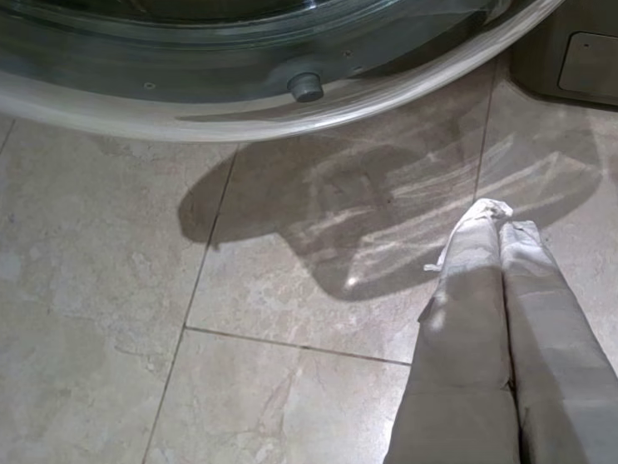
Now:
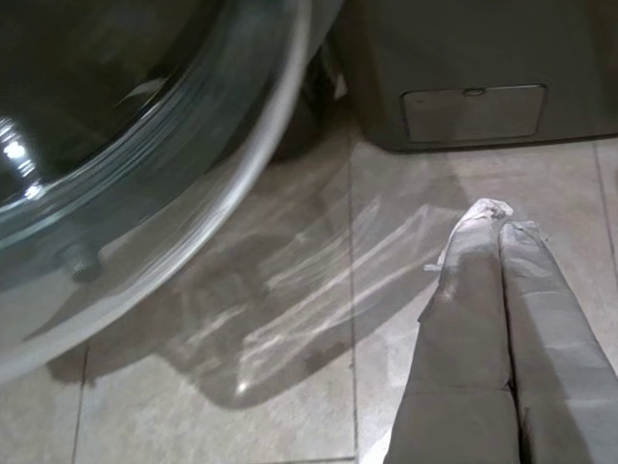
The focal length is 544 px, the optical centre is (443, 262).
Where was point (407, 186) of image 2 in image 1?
[542, 131]
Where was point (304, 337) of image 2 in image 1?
[418, 249]
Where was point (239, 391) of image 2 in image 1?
[348, 285]
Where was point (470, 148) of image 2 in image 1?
[610, 108]
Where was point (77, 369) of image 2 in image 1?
[205, 231]
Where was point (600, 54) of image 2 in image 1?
out of view
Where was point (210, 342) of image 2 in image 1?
[330, 234]
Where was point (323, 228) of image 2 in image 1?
[455, 153]
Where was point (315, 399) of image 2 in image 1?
[418, 308]
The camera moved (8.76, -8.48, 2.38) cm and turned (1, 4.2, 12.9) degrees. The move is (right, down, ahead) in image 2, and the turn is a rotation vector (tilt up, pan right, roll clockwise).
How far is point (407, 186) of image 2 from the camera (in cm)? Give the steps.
Match in image 1: (542, 131)
Lens distortion: small
With the camera's turn undone = (542, 131) rotated by (-1, -4.2, -12.9) degrees = (471, 128)
Disparity in x = 471 - 407 = 64 px
Pixels from centre = 471 - 443 = 28 px
Depth = (focal length × move right - pixels from centre × move ahead) / disparity = (544 × 8.76 - 28 × 2.38) / 64 = (4765.44 - 66.64) / 64 = 4698.8 / 64 = 73.4 cm
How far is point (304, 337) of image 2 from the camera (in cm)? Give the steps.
Match in image 1: (418, 249)
Lens distortion: small
With the camera's turn undone = (418, 249) rotated by (-1, -4.2, -12.9) degrees = (377, 269)
Disparity in x = 377 - 304 = 73 px
Pixels from centre = 377 - 443 = -66 px
Depth = (focal length × move right - pixels from centre × move ahead) / disparity = (544 × 8.76 - (-66) × 2.38) / 73 = (4765.44 - (-157.08)) / 73 = 4922.52 / 73 = 67.4 cm
